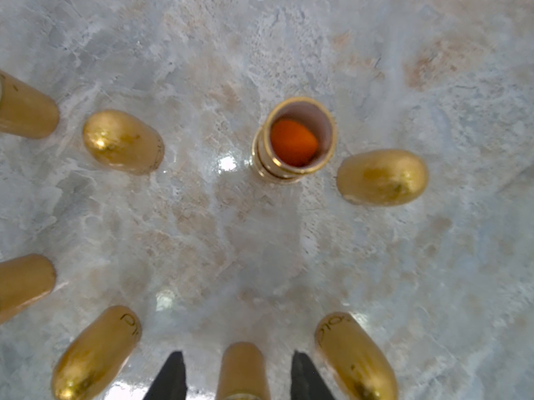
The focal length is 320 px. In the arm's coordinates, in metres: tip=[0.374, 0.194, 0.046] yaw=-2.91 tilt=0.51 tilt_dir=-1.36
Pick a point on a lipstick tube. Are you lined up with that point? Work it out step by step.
Lipstick tube: at (244, 395)
Spot straight below the gripper: (244, 322)
Gap right in the picture ≈ 0.000 m
Gap up in the picture ≈ -0.008 m
Picture right, in the arm's axes = (cos(yaw), sin(yaw)) = (cos(-2.91), sin(-2.91)) = (-0.973, -0.230)
Picture up, in the arm's axes = (-sin(yaw), cos(yaw)) = (0.230, -0.973)
Move = gap right · picture right + gap up · picture up = 0.000 · (-0.973, -0.230) + (-0.008) · (0.230, -0.973) = (-0.002, 0.008) m
Target = tip + move = (0.374, 0.194) + (-0.002, 0.008) = (0.372, 0.202) m
Length of the move = √((-0.002)² + 0.008²) = 0.008 m
Lined up (within 0.02 m)? 0.008 < 0.02, so yes
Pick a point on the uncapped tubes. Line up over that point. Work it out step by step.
Uncapped tubes: at (295, 140)
Spot straight below the gripper: (244, 322)
Gap right in the picture ≈ 0.012 m
Gap up in the picture ≈ 0.060 m
Picture right, in the arm's axes = (cos(yaw), sin(yaw)) = (cos(-2.91), sin(-2.91)) = (-0.973, -0.230)
Picture up, in the arm's axes = (-sin(yaw), cos(yaw)) = (0.230, -0.973)
Move = gap right · picture right + gap up · picture up = 0.012 · (-0.973, -0.230) + 0.060 · (0.230, -0.973) = (0.002, -0.061) m
Target = tip + move = (0.374, 0.194) + (0.002, -0.061) = (0.376, 0.133) m
Length of the move = √(0.002² + (-0.061)²) = 0.061 m
Lined up before moving (within 0.02 m)? 0.061 ≥ 0.02, so no
